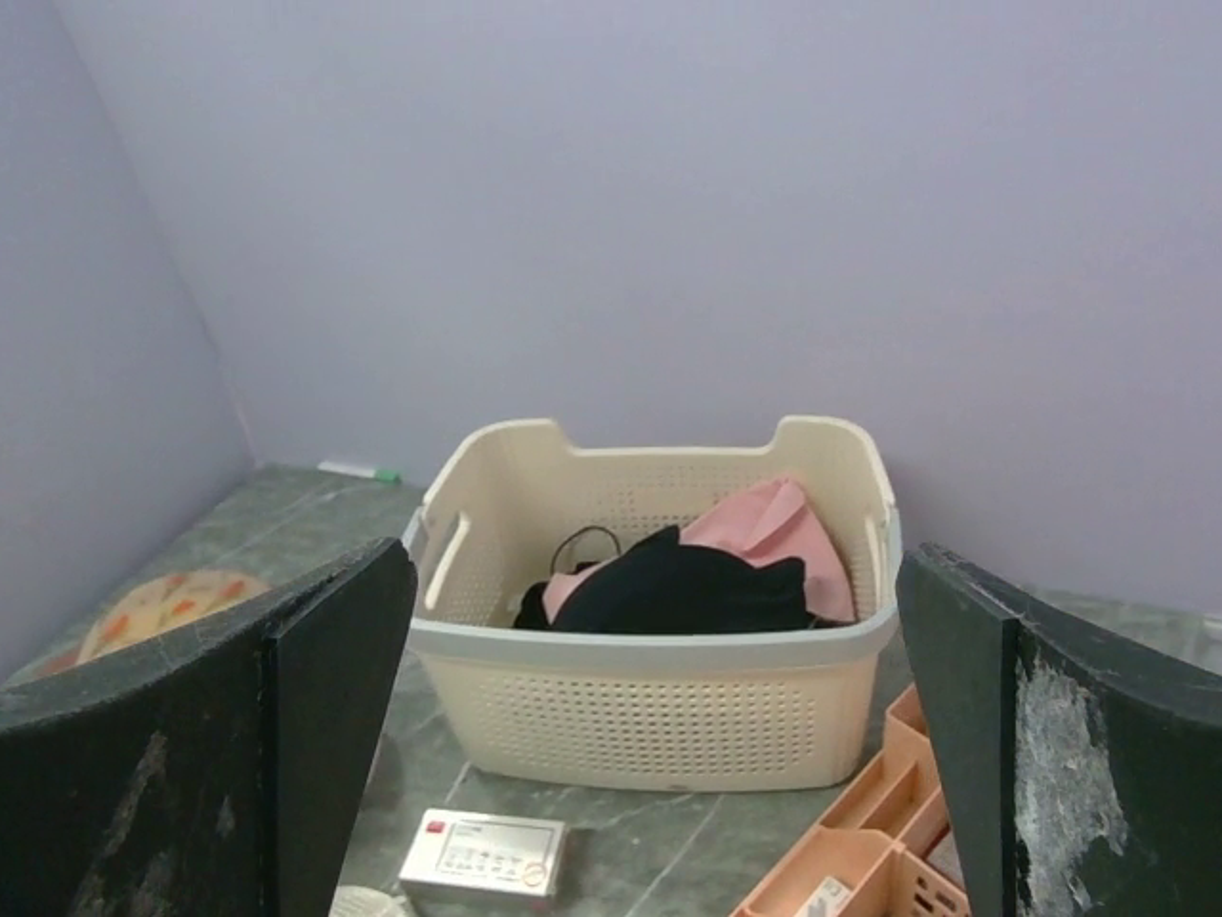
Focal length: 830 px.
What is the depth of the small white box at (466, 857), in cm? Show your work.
True size ≈ 11.4 cm
Opposite edges: (408, 852), (558, 867)
Size in the image = √((558 - 408)² + (867 - 852)²) = 151 px
Depth = focal length × true size / size in the image = 830 × 11.4 / 151 = 62.7 cm
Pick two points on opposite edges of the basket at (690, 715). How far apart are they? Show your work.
True size ≈ 29.7 cm
Opposite edges: (651, 449), (656, 789)
Size in the image = √((656 - 651)² + (789 - 449)²) = 340 px
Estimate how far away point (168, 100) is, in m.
0.847
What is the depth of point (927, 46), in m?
0.601
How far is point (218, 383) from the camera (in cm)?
105.3
